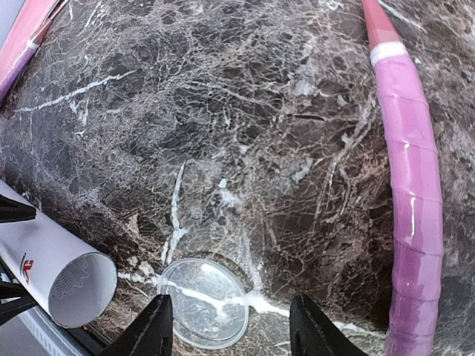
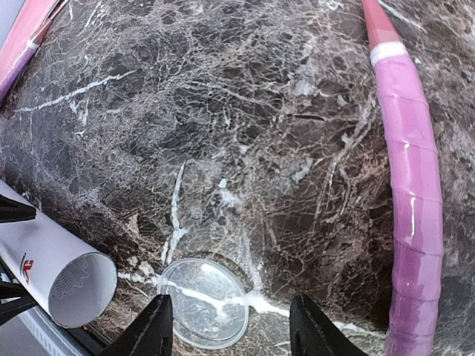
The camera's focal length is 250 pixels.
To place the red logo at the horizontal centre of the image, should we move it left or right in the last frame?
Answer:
Right
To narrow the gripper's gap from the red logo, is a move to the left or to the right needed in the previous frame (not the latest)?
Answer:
Left
